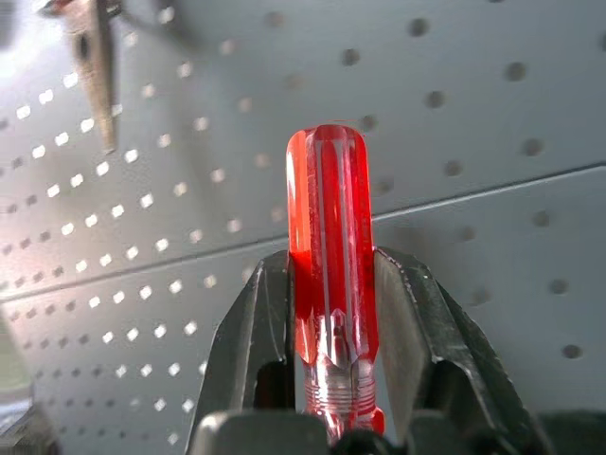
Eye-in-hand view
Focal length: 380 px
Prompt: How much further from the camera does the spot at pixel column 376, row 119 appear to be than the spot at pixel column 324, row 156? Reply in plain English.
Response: The spot at pixel column 376, row 119 sits 4.9 centimeters further back.

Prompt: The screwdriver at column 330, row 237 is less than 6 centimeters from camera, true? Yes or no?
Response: no

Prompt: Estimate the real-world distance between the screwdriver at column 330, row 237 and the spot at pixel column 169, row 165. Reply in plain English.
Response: The distance is about 11.7 centimeters.

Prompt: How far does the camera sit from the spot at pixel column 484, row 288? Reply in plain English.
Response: 15.1 centimeters from the camera.

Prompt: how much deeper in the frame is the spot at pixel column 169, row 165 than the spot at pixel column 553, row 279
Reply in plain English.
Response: Around 4.0 centimeters, I think.

